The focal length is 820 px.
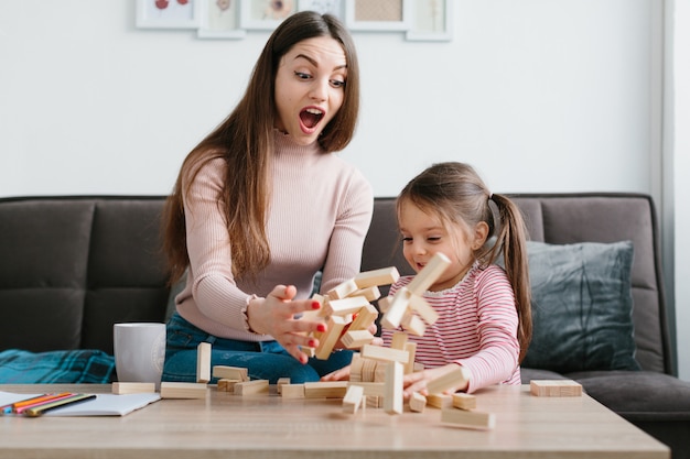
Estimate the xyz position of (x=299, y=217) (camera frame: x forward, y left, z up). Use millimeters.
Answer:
(2031, 113, 30)

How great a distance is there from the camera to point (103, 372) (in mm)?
2271

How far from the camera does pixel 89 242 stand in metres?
2.82

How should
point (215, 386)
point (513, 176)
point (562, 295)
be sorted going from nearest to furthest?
point (215, 386) < point (562, 295) < point (513, 176)

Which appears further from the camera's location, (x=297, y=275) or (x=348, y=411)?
(x=297, y=275)

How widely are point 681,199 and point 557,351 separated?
0.84 metres

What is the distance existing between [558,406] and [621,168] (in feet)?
6.83

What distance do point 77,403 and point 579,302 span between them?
5.75 feet

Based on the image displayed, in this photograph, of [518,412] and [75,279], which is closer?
[518,412]

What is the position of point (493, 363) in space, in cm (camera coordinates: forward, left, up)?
(142, -26, -23)

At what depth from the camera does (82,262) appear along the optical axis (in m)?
2.79

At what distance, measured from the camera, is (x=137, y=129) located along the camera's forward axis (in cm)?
312

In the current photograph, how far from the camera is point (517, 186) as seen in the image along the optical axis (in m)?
3.10

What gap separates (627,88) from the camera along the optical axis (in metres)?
3.12

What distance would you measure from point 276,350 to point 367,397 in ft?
2.45

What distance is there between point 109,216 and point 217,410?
176cm

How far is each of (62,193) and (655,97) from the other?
2.28 meters

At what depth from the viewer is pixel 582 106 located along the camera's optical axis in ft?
10.3

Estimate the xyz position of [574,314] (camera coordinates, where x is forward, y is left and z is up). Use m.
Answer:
(2.57, -0.72, -0.27)

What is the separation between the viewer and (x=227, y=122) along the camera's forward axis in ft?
6.77

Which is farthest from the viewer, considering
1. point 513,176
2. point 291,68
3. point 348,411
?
point 513,176

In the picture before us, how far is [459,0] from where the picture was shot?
3.12 m
